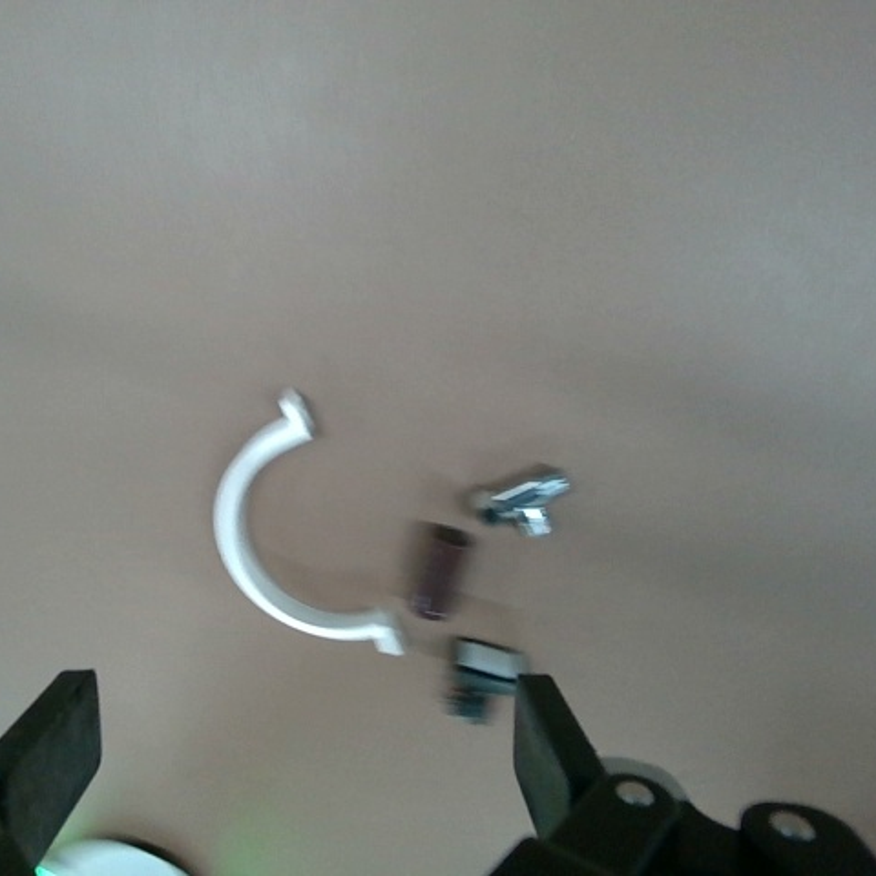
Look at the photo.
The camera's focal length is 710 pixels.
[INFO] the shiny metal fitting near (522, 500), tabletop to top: 1.7cm
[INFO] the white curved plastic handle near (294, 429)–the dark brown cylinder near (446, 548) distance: 13.0cm
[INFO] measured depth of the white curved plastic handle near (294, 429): 47.7cm
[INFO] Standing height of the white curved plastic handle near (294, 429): 2.0cm
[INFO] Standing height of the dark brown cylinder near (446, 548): 2.5cm
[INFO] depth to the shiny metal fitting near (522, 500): 46.8cm
